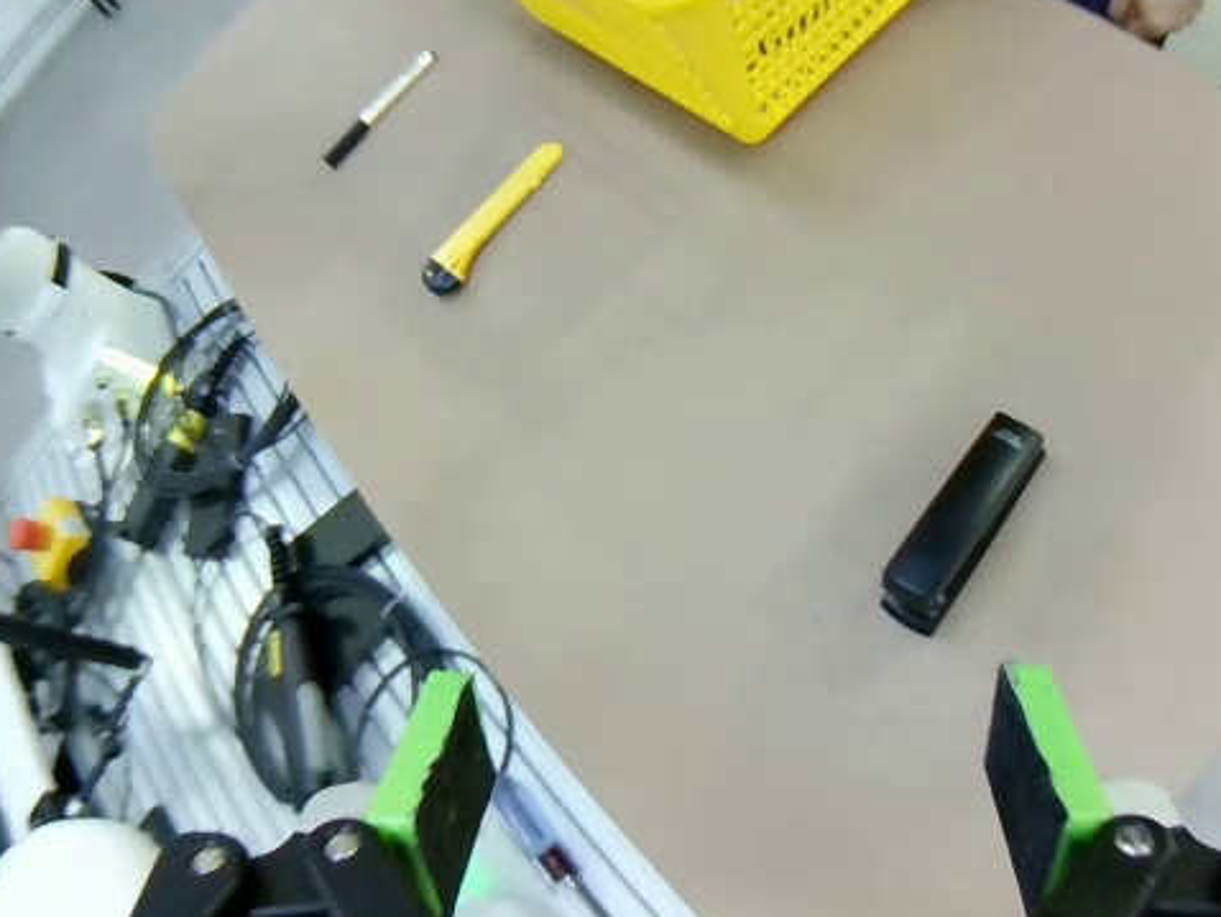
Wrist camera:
- Please tell me the depth of the knife as seen from the camera. Answer in inches. Leave out the unit.
= 26.9
- Please tell me the depth of the stapler as seen from the camera. Answer in inches. Leave out the unit.
= 17.2
- I'm curious how wide the stapler is. Answer in inches. Leave out the unit.
= 1.3
